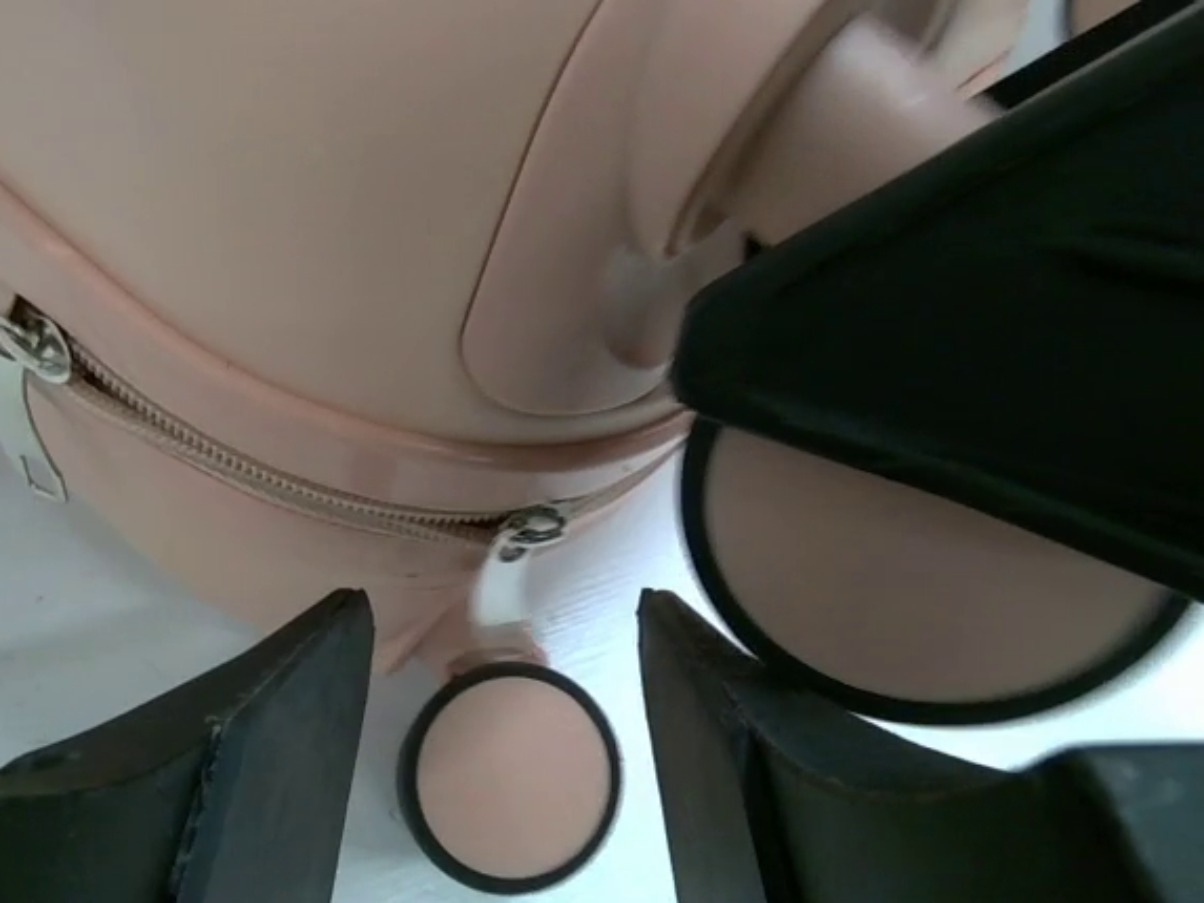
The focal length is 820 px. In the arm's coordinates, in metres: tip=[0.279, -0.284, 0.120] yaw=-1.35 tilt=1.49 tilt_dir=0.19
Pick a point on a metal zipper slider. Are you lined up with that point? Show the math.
Metal zipper slider: at (15, 351)
Spot straight below the gripper: (505, 605)
Gap right in the image ~ -0.090 m
Gap up in the image ~ 0.030 m
Image right, in the arm's axes = (cos(yaw), sin(yaw)) = (cos(-1.35), sin(-1.35)) = (0.219, -0.976)
Image up, in the arm's axes = (-sin(yaw), cos(yaw)) = (0.976, 0.219)
Move = gap right * image right + gap up * image up = -0.090 * (0.219, -0.976) + 0.030 * (0.976, 0.219) = (0.010, 0.094) m
Target = tip + move = (0.279, -0.284) + (0.010, 0.094) = (0.289, -0.190) m
Length of the move = sqrt(0.010**2 + 0.094**2) = 0.095 m
Lined up (within 0.02 m)? 0.095 >= 0.02, so no
